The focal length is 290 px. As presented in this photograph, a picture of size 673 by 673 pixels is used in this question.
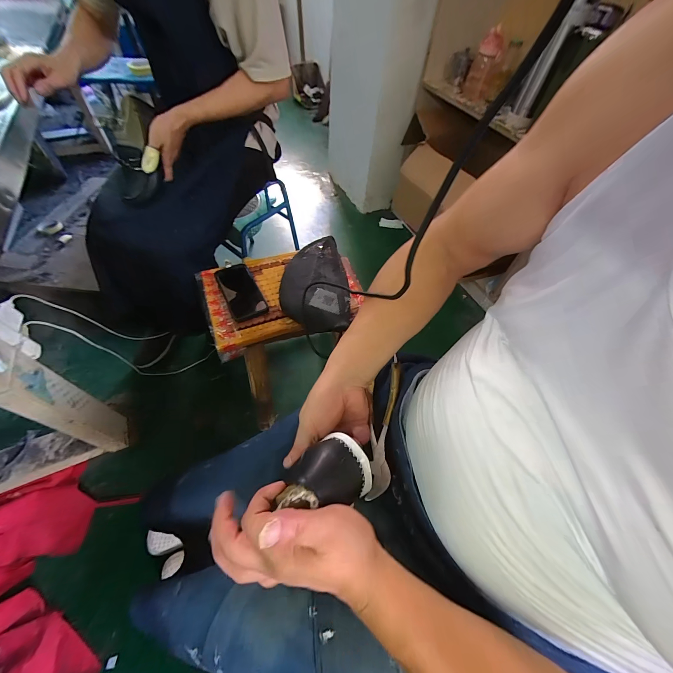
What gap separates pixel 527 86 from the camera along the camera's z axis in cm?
86.0

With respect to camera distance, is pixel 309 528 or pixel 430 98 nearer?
pixel 309 528

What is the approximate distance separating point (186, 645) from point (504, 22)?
1526mm

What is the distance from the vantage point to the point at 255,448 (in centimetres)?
42.6

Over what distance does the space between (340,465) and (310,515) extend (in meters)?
0.059

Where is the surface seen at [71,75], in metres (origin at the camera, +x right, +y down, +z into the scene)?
(-0.572, -0.564, 0.622)

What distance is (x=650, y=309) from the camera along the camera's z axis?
0.163 meters

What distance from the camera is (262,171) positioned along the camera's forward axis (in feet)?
2.705

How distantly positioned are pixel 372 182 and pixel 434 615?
1.454m

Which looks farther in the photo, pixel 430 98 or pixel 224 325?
pixel 430 98

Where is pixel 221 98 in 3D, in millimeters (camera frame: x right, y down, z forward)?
(-256, -527, 638)

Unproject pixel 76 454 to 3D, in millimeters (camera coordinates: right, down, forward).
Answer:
(-675, 305, 746)

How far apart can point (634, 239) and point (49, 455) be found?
1153mm

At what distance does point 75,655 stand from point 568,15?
1840mm

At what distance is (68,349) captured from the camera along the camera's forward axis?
3.204 feet

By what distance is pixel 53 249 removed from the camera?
1.144 m

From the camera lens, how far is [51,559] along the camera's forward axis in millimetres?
686

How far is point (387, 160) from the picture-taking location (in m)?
1.270

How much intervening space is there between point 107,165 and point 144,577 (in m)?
2.080

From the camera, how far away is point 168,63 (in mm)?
751

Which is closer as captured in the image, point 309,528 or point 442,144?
point 309,528

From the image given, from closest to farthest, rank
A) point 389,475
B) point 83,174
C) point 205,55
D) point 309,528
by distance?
point 309,528 < point 389,475 < point 205,55 < point 83,174

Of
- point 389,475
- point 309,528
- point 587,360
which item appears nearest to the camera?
point 587,360
